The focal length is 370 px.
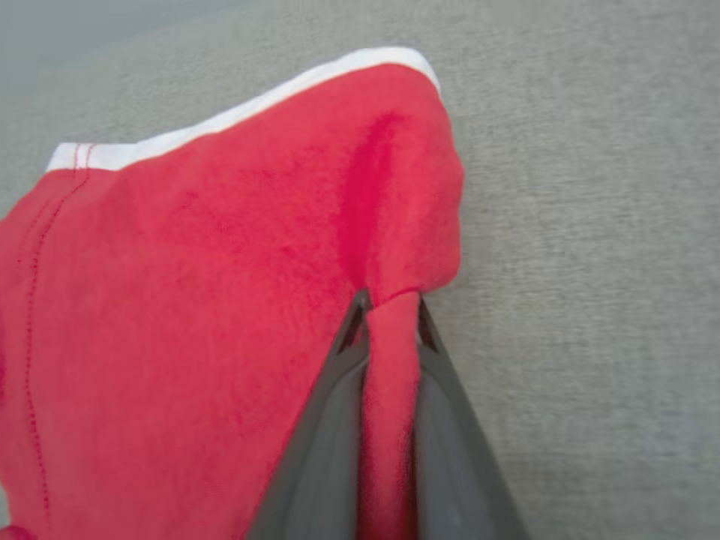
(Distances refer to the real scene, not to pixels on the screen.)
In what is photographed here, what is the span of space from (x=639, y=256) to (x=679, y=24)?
0.11 meters

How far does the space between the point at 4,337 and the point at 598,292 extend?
9.38 inches

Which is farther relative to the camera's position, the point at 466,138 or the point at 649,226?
the point at 466,138

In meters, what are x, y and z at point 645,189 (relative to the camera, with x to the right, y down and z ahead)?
(0.099, -0.028, 0.123)

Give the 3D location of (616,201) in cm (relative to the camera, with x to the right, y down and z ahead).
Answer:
(8.9, -2.4, 12.4)

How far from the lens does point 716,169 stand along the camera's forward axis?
0.391ft

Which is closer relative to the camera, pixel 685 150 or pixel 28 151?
pixel 685 150

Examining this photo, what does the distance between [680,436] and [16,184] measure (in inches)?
12.72

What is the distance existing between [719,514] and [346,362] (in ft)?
0.38

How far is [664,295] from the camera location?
0.11 metres

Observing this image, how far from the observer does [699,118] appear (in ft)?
0.41

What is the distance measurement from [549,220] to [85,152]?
0.22m

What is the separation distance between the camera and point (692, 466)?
0.324 ft

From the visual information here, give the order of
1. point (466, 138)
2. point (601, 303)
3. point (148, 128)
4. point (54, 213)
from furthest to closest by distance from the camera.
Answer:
1. point (148, 128)
2. point (54, 213)
3. point (466, 138)
4. point (601, 303)

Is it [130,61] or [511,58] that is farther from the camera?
[130,61]

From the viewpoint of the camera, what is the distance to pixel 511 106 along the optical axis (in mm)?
145

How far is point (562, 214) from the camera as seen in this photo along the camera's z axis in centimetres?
12.7

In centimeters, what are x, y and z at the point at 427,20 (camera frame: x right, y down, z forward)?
(3.3, -12.2, 17.8)

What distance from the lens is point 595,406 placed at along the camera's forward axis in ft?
0.36

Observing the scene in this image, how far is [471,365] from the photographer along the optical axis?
12.0cm

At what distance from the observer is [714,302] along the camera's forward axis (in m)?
0.11

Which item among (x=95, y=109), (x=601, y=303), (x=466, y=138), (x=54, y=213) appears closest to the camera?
(x=601, y=303)

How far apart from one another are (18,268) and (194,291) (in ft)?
0.34
